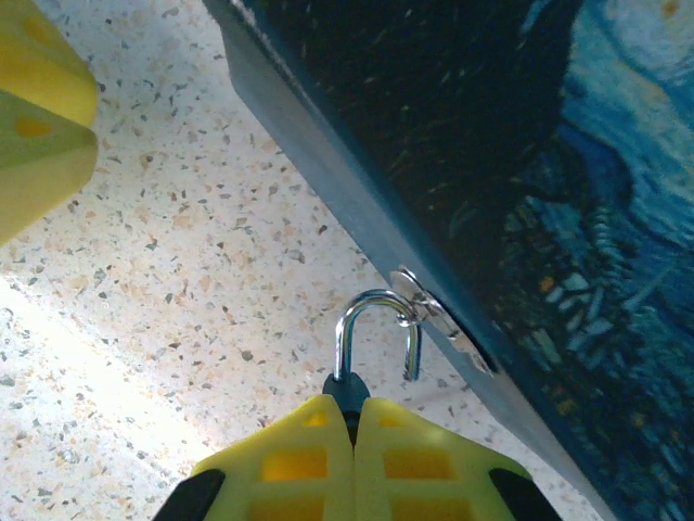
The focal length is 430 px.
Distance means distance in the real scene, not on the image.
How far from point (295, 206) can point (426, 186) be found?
76 mm

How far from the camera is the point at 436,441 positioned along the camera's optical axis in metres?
0.071

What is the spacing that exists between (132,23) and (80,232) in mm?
63

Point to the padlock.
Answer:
(343, 389)

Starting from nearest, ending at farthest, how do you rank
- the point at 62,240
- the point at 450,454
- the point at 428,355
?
the point at 450,454 → the point at 62,240 → the point at 428,355

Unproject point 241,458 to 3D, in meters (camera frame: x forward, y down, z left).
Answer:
(0.066, 0.030, 0.017)

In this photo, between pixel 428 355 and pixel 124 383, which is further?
pixel 428 355

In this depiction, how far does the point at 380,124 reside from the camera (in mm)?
65

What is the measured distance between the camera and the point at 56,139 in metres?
0.076

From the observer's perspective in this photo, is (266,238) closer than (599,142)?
No

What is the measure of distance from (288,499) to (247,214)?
0.306ft

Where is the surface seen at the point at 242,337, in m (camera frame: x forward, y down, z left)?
(0.139, 0.024, 0.035)

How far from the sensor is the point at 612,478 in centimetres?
8.3

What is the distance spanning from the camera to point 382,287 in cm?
14.7

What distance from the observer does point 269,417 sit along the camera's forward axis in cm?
14.4

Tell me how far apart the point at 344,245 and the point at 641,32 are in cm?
9.3

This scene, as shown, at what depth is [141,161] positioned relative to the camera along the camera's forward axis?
0.126 meters

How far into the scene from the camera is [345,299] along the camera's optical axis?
14.5cm
